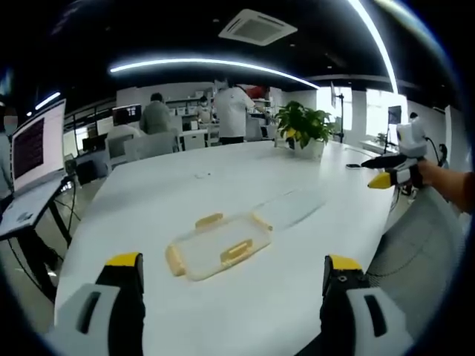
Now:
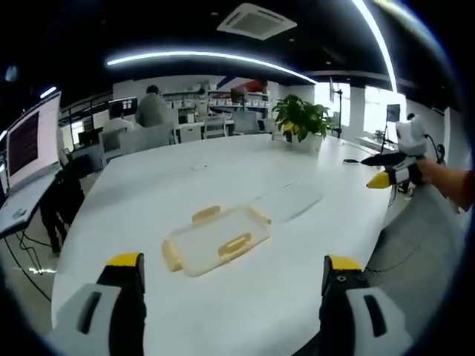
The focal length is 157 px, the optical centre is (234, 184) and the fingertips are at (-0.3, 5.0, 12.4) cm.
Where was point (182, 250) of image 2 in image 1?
[185, 255]
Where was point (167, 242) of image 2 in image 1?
[170, 247]
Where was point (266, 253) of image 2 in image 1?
[267, 258]
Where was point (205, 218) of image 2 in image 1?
[208, 224]
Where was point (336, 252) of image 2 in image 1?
[337, 253]
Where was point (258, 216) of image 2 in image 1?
[260, 223]
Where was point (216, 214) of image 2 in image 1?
[219, 221]
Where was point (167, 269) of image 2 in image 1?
[170, 274]
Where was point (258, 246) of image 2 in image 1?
[260, 252]
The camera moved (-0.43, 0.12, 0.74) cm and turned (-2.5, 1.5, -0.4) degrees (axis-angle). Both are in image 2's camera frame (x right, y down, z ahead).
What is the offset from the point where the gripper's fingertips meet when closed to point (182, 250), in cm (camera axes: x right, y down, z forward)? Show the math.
Match in image 1: (185, 255)
Lens distortion: too large to triangulate
Depth ≈ 24.2 cm
Right of the camera ≈ -8.9 cm
Down from the camera ≈ 11.4 cm
Offset = (right, down, depth) - fingertips = (-8.9, 11.4, 24.2) - (-0.3, 5.0, 12.4) = (-8.6, 6.4, 11.8) cm
Would the fingertips close on that exact spot? no
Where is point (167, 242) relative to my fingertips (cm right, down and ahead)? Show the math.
Match in image 1: (170, 247)
Lens distortion: too large to triangulate
Depth ≈ 24.5 cm
Right of the camera ≈ -11.8 cm
Down from the camera ≈ 10.2 cm
Offset = (right, down, depth) - fingertips = (-11.8, 10.2, 24.5) - (-0.3, 5.0, 12.4) = (-11.5, 5.2, 12.1) cm
Would the fingertips close on that exact spot? no
